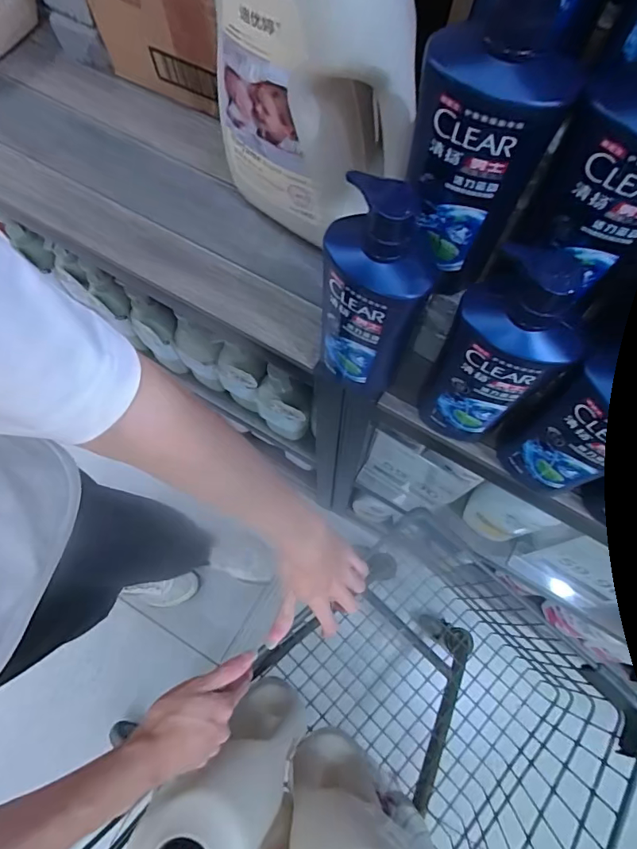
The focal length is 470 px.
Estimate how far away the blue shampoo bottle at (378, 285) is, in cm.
39.6
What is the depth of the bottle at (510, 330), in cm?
38.1
